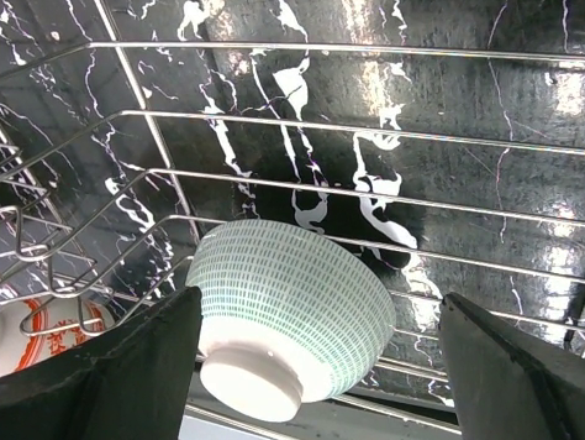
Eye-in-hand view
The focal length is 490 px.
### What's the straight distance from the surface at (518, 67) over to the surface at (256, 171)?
approx. 132 millimeters

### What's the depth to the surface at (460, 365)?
approx. 121 millimeters

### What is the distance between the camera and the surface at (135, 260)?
approx. 365 millimeters

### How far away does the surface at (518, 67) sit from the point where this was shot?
approx. 161 millimeters

